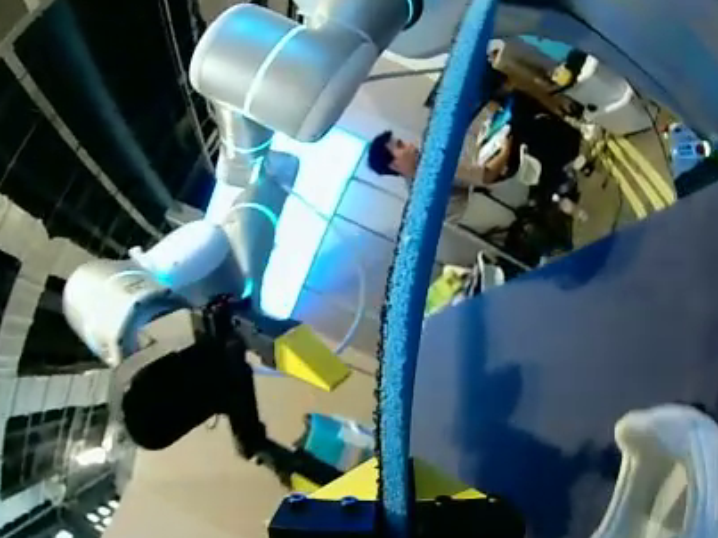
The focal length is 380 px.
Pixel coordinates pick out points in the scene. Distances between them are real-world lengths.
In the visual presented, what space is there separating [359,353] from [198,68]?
2.052 meters

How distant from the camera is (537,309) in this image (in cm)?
53.5

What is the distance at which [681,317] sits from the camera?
25.7cm

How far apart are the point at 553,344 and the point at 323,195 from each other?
1.559m

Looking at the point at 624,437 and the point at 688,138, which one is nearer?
the point at 624,437

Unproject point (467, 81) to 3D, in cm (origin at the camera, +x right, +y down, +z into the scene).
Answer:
(2.3, -4.3, 7.4)

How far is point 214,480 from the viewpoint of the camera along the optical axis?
6.894 ft

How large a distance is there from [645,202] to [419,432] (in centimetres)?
145.6

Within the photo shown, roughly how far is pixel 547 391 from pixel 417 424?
0.423 metres

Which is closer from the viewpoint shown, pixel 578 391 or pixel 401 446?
pixel 401 446

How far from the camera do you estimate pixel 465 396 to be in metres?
0.631

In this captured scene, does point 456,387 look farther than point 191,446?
No

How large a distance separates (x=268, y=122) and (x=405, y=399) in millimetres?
376

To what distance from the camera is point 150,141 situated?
5.207m

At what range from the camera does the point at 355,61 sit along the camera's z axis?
1.224 feet

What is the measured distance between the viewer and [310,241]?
195.3 cm

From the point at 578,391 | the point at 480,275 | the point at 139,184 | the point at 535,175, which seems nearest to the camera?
the point at 578,391

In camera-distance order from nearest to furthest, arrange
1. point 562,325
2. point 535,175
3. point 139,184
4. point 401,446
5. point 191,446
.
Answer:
point 401,446 < point 562,325 < point 535,175 < point 191,446 < point 139,184

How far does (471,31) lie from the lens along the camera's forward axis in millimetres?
75

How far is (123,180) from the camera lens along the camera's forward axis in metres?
4.932

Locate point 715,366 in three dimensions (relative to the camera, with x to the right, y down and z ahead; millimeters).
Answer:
(291, 69, 197)

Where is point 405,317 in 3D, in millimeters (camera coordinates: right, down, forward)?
(9, 10, 75)

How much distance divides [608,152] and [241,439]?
7.522ft
